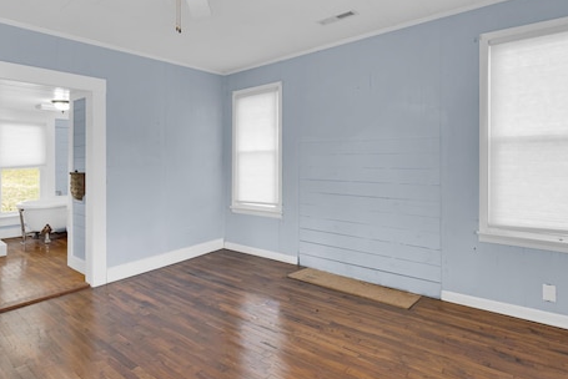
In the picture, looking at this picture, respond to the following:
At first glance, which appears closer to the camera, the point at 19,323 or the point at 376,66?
the point at 19,323

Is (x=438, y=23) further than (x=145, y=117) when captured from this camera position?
No

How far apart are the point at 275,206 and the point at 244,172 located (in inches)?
29.7

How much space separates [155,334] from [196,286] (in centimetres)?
109

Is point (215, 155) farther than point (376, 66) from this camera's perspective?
Yes

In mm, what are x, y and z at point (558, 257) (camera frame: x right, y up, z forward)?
(2164, -532, 3168)

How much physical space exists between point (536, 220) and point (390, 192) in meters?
1.21

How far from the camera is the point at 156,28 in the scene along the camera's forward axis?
3.38 m

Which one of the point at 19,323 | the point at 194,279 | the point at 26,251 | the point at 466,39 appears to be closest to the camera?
the point at 19,323

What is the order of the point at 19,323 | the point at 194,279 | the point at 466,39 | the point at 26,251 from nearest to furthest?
the point at 19,323, the point at 466,39, the point at 194,279, the point at 26,251

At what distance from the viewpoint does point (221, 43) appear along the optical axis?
13.0ft

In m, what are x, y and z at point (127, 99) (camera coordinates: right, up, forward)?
(-1.90, 1.10, 4.01)

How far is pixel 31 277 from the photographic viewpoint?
13.1ft

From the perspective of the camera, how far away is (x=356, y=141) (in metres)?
4.14

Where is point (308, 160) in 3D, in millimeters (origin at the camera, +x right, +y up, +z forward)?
(286, 379, 4508)

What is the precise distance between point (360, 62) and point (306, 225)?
80.2 inches

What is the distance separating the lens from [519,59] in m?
3.20

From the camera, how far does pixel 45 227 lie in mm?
5897

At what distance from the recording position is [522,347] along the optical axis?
9.44 ft

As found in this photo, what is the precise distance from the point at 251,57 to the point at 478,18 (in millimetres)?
2525

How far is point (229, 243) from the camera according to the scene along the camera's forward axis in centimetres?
546

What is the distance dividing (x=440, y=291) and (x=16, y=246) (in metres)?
6.28

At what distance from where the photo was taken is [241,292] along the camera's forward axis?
377cm
